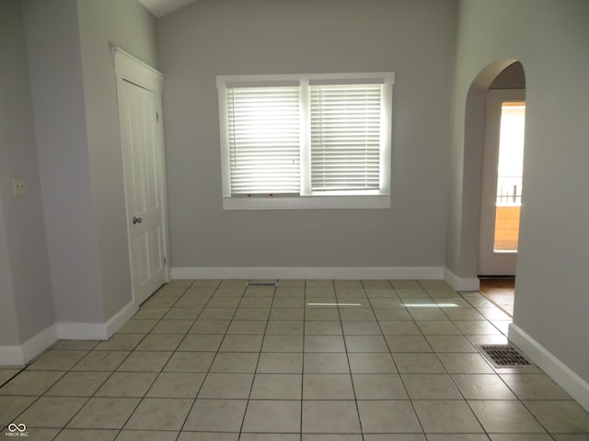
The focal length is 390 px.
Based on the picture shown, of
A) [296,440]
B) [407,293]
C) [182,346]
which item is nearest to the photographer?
[296,440]

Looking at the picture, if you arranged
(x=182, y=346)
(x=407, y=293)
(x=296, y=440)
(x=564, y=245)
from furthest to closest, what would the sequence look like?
(x=407, y=293) > (x=182, y=346) > (x=564, y=245) > (x=296, y=440)

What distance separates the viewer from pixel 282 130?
14.7 feet

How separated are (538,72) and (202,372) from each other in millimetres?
3090

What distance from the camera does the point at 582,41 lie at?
7.36ft

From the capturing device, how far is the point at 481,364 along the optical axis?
2.76 m

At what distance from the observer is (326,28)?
168 inches

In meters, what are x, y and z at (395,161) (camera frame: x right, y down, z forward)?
(1.14, -0.67, 4.45)

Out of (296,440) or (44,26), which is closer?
(296,440)

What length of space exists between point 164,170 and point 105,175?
4.32 ft

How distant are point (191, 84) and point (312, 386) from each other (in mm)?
3475

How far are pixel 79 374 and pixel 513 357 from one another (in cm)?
307

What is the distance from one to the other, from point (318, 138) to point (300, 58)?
89 cm

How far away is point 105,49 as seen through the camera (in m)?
3.22

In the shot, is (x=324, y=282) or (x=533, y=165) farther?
(x=324, y=282)

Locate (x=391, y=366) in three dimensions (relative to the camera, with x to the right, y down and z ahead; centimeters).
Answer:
(68, 103, 276)

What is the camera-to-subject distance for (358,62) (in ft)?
14.1

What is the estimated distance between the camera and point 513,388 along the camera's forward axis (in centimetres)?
247

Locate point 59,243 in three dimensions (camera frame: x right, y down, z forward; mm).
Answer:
(-1848, 177, 3078)

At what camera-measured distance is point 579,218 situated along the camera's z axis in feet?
7.54

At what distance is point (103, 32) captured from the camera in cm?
320

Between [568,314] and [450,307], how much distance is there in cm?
142

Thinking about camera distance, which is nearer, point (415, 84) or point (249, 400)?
point (249, 400)
